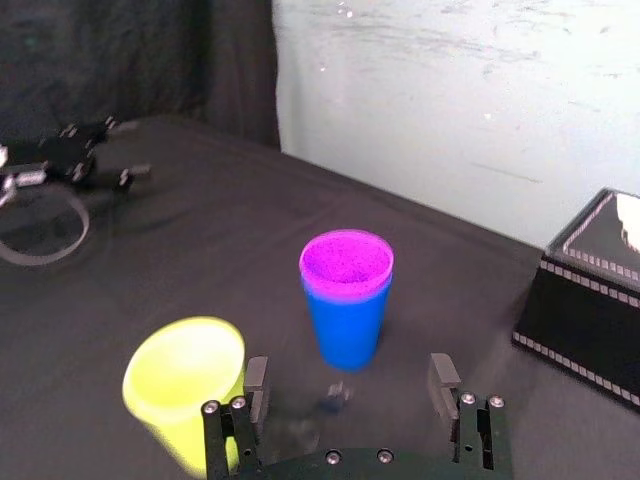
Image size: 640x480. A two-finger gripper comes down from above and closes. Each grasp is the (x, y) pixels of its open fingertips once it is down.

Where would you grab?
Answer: [[287, 289], [405, 289]]

